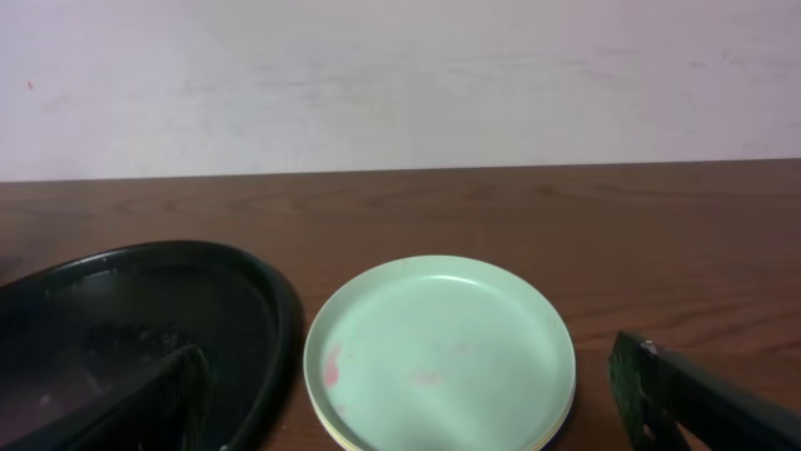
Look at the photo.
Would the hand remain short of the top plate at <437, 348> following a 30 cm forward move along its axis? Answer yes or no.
No.

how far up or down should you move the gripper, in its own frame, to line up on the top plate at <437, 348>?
14.1 cm down.

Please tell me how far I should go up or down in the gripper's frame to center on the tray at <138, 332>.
16.4 cm down.

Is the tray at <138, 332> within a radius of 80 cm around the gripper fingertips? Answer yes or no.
Yes.

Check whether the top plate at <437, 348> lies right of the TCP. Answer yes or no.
Yes.

